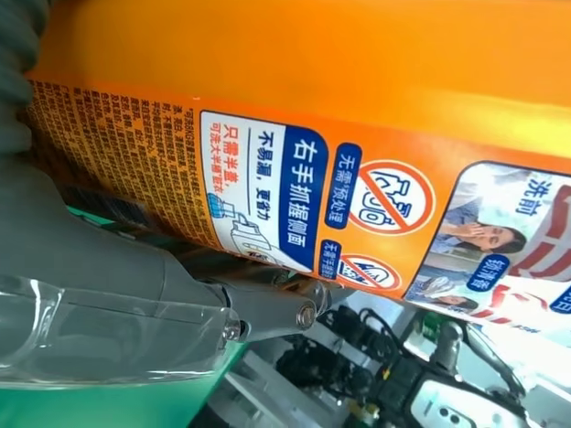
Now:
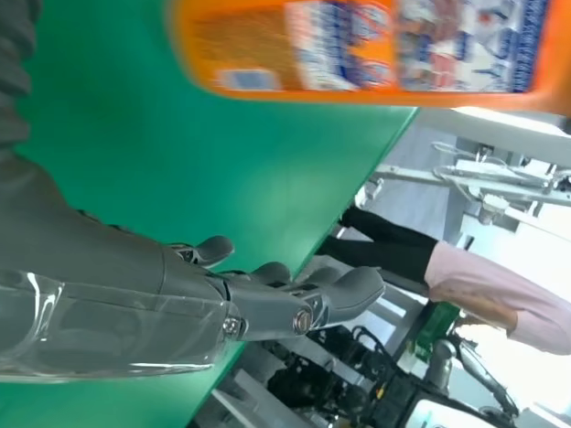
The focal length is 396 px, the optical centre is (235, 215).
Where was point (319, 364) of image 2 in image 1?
[327, 346]
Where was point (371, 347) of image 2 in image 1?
[378, 330]
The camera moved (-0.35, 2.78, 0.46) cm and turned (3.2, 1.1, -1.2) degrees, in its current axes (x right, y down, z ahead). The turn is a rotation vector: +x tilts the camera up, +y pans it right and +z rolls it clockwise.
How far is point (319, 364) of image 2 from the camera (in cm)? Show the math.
Match in image 1: (327, 346)
Lens distortion: small
Without the rotation = (327, 346) rotated by (-3.2, -1.1, 1.2) degrees = (318, 372)
Parallax in y = 372 − 364 = 8 px, too small to triangulate
Estimated depth ≈ 129.6 cm
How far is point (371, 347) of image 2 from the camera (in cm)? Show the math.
Match in image 1: (378, 330)
Lens distortion: small
Without the rotation = (378, 330) rotated by (-3.2, -1.1, 1.2) degrees = (369, 356)
Parallax in y = 356 − 347 = 9 px, too small to triangulate
Estimated depth ≈ 120.3 cm
